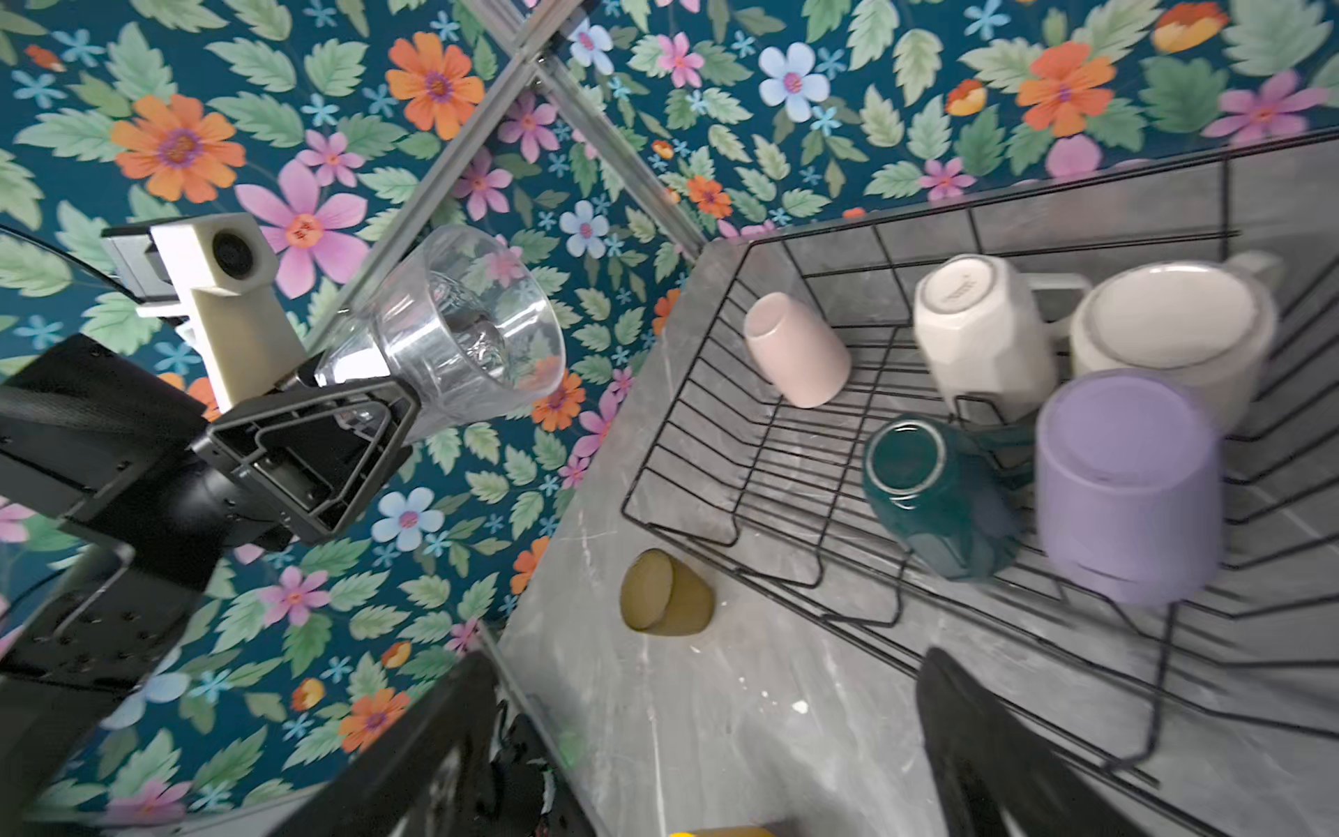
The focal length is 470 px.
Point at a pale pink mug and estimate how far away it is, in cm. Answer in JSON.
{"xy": [796, 347], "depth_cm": 44.9}
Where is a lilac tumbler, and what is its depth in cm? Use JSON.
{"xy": [1131, 486], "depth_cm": 20.1}
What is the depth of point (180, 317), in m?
0.21
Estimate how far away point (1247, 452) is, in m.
0.29
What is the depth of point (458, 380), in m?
0.21
